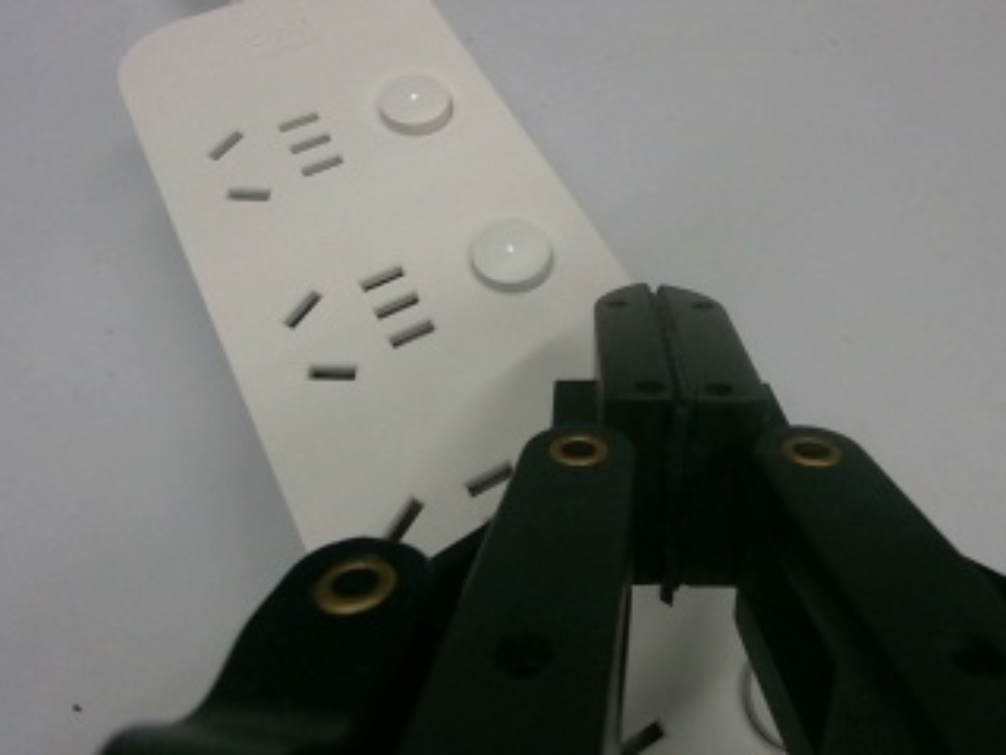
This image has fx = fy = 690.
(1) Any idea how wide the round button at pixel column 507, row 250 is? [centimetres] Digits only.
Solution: 1.5
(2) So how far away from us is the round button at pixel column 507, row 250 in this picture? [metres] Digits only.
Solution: 0.124
